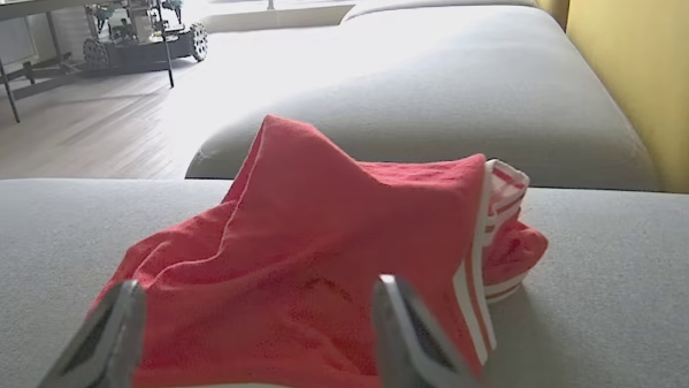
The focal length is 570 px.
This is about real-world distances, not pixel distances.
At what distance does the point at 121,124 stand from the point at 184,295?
202.5 cm

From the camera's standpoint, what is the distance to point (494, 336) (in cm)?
28.9

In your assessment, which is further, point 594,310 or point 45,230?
point 45,230

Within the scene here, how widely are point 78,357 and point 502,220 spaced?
10.59 inches

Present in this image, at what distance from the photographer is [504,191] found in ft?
1.05

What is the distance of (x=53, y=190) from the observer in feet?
1.80

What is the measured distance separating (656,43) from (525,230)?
545 mm

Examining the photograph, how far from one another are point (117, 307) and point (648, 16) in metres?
0.86

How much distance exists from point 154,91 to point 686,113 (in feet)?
7.42

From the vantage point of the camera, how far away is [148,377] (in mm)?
233

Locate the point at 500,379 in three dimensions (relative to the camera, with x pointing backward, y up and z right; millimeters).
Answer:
(-284, -87, 73)

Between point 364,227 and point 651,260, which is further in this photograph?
point 651,260

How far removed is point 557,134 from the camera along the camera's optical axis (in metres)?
0.70

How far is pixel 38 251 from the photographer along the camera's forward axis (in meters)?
0.42

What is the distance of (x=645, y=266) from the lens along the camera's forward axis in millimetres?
367

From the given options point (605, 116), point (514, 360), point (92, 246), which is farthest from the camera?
point (605, 116)

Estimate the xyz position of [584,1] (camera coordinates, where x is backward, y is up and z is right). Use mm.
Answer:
(-1276, 393, 488)

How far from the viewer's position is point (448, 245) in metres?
0.26

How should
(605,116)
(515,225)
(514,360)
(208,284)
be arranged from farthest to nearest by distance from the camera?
(605,116) → (515,225) → (514,360) → (208,284)

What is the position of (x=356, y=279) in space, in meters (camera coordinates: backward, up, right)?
(-0.240, -0.035, 0.005)

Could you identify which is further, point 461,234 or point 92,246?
point 92,246

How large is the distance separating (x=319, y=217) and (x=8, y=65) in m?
3.02

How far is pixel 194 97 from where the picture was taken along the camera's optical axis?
2363mm
